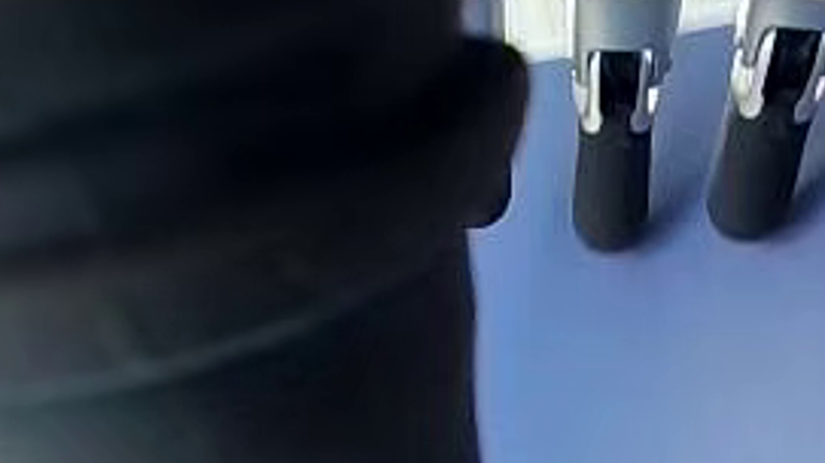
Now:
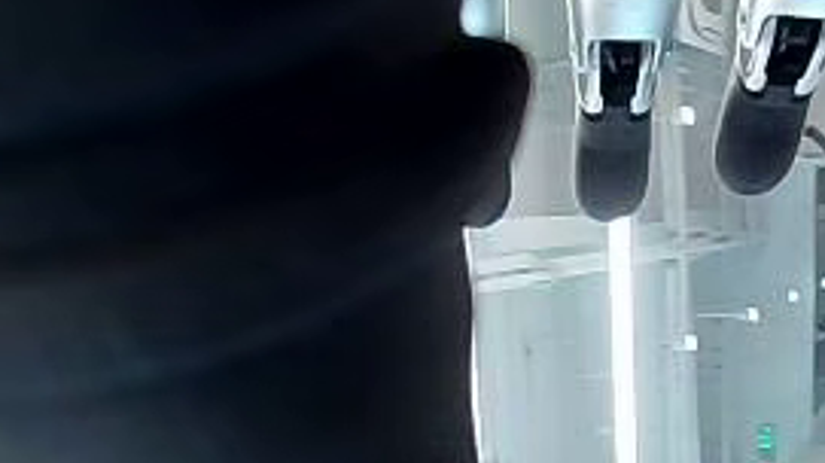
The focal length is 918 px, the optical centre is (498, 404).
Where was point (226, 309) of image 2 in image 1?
on the gripper
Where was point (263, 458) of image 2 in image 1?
on the gripper
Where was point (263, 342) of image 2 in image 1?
on the gripper
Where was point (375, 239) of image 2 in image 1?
on the gripper
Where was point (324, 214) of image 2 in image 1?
on the gripper
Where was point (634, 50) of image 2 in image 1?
on the gripper
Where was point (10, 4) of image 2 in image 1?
on the gripper
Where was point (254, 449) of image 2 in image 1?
on the gripper
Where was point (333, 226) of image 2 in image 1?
on the gripper
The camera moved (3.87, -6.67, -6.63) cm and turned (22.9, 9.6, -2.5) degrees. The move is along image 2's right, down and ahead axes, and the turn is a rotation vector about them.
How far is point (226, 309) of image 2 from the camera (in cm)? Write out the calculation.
Same point in image 1: it moves with the camera, so can't triangulate
Estimated depth ≈ 5.0 cm
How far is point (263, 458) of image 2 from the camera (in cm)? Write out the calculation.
Same point in image 1: it moves with the camera, so can't triangulate
Estimated depth ≈ 5.8 cm
